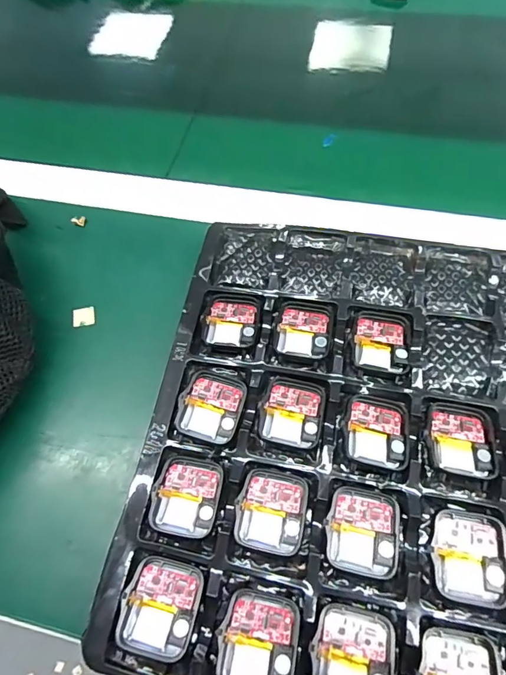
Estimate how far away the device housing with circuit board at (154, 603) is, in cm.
22.2
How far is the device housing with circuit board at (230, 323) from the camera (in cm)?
29.7
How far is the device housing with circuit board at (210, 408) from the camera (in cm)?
26.9
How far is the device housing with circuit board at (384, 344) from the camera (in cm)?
28.2
